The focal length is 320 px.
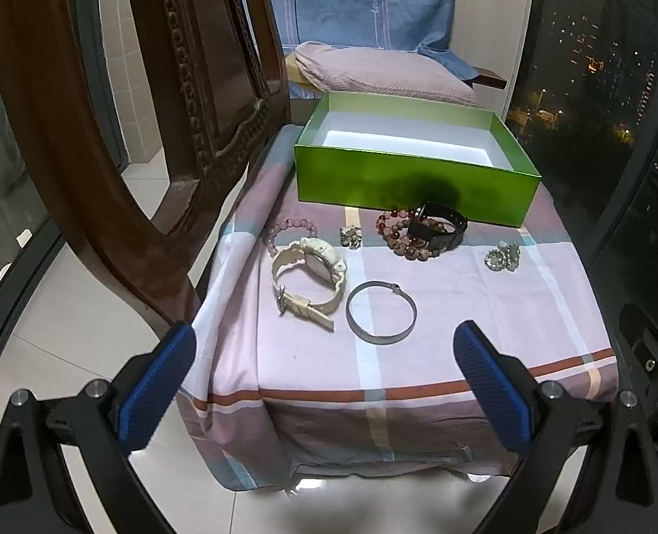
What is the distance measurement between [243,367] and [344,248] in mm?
150

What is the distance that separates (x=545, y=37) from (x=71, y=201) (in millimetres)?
1452

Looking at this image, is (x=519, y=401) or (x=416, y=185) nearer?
(x=519, y=401)

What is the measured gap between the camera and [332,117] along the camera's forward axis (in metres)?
0.463

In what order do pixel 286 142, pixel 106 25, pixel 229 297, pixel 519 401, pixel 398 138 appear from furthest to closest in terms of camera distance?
pixel 106 25, pixel 398 138, pixel 286 142, pixel 229 297, pixel 519 401

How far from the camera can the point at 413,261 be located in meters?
0.299

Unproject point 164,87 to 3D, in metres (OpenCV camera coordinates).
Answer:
(-0.117, -0.123, 0.174)

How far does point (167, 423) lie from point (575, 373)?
0.683 meters

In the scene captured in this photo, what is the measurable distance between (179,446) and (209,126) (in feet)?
1.946

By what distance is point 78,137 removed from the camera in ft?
0.336

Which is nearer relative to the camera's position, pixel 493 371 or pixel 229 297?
pixel 493 371

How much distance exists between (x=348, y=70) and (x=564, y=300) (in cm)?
52.1

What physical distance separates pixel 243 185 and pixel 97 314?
0.675m

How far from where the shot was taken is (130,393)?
68 mm

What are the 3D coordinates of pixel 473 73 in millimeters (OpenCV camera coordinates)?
(491, -627, 828)

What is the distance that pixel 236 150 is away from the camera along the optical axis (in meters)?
0.274

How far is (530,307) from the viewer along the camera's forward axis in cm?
25.8

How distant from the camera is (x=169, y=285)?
0.182 meters

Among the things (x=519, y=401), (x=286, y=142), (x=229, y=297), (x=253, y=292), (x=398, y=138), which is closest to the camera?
(x=519, y=401)

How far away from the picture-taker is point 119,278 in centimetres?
14.0

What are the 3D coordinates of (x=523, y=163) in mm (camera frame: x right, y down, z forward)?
(238, -119, 317)

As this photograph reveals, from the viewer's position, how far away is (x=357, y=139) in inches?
18.07

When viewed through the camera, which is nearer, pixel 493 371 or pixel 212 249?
pixel 493 371
